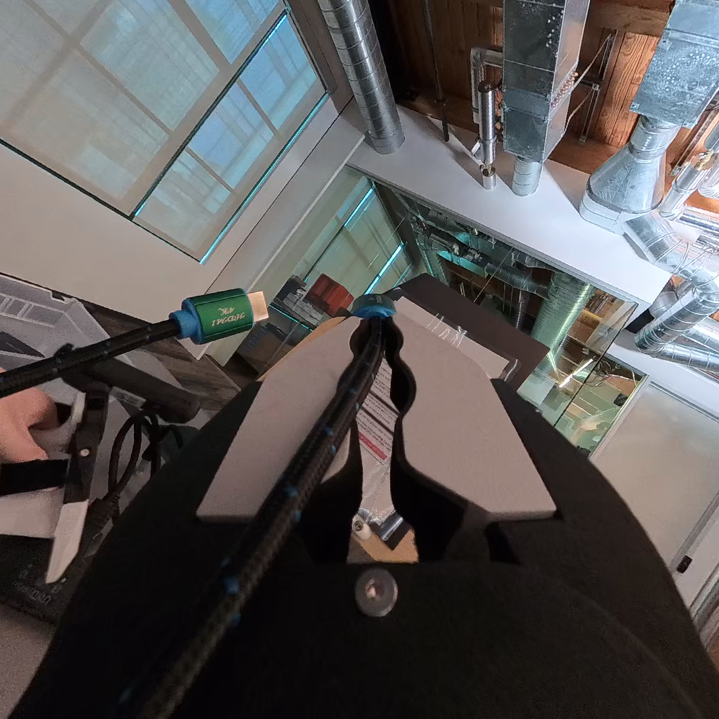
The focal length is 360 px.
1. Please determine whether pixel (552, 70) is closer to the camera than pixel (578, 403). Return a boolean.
True
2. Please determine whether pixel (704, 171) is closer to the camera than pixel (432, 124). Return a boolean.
True
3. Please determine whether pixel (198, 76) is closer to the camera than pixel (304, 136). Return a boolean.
True
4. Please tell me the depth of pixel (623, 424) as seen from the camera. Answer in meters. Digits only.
3.38
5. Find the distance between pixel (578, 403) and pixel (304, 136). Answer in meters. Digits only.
4.15
